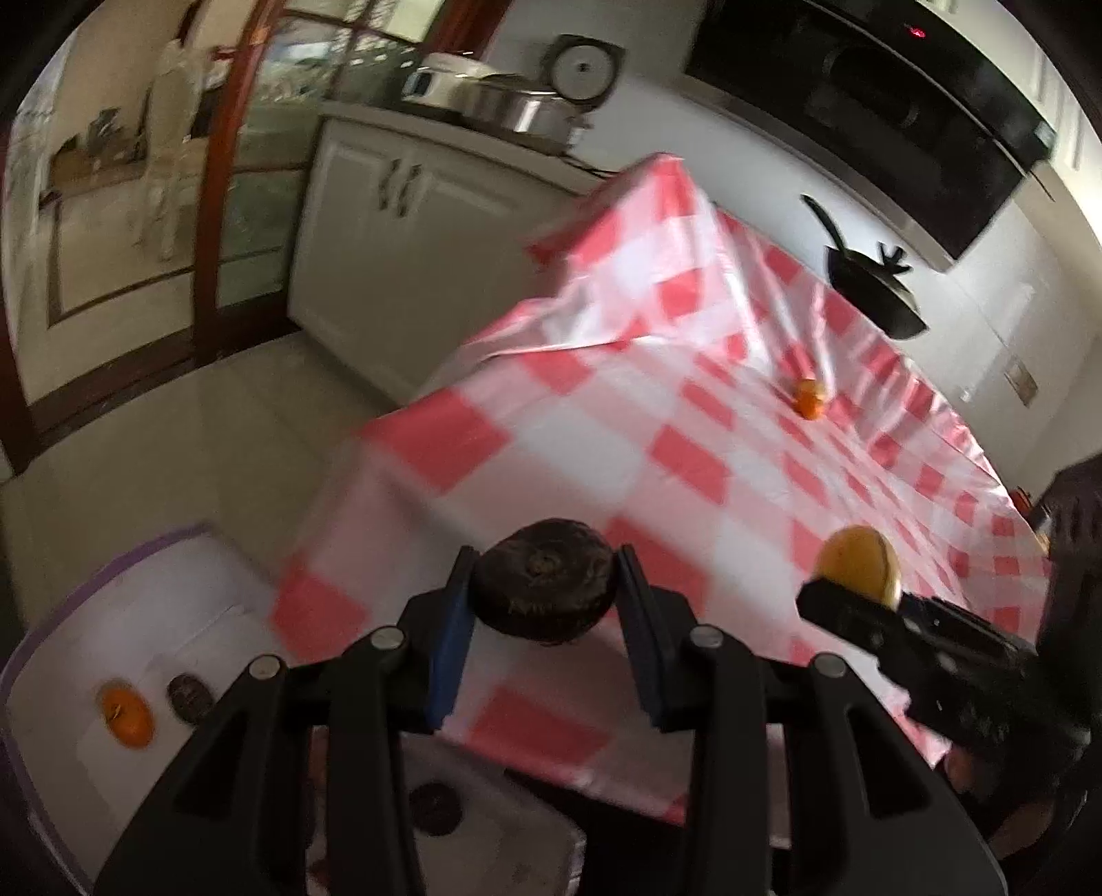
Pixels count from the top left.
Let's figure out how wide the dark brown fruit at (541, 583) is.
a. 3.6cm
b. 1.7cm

a.

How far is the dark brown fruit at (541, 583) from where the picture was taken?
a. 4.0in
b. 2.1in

a.

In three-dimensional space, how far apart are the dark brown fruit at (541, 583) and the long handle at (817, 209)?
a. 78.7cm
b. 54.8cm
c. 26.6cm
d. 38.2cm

a.

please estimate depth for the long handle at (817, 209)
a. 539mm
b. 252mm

a.

